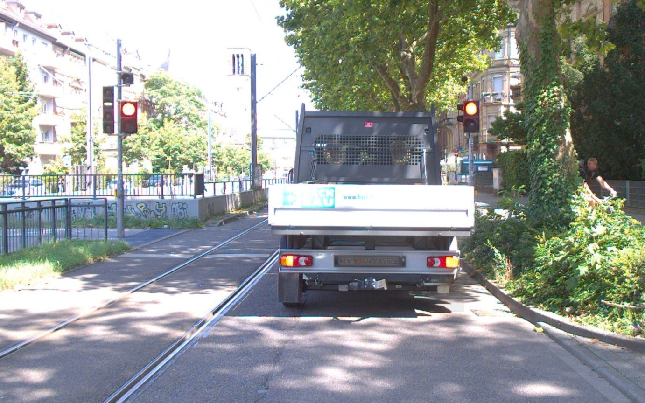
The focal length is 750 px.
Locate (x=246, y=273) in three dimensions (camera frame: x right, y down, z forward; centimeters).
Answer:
(-118, 106, 1184)

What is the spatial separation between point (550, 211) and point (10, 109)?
44381 mm

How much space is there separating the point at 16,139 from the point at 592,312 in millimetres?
47328

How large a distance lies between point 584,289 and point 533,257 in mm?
2329

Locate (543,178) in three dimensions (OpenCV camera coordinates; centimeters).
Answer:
(368, -36, 1236)

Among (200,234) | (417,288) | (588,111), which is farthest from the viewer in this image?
(588,111)

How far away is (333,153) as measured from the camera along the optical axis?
33.4 feet

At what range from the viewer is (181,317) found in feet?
27.1

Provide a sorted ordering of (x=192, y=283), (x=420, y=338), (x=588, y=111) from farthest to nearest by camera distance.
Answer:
(x=588, y=111) > (x=192, y=283) > (x=420, y=338)

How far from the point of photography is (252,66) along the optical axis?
36803mm

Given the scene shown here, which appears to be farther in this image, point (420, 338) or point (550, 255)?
point (550, 255)

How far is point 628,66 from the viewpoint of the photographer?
2814 centimetres

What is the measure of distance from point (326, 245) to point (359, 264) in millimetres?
589

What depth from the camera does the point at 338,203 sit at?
24.9 ft

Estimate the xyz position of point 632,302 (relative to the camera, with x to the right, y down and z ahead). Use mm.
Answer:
(2913, 912, 6953)

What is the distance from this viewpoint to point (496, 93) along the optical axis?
78.6 metres

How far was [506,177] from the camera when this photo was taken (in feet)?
138

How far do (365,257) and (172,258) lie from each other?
22.7ft

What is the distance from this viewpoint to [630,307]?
22.9ft

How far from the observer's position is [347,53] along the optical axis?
3024 cm

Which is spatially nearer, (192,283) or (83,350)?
(83,350)

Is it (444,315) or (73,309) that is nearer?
(444,315)

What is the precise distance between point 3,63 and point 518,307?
59.0 meters
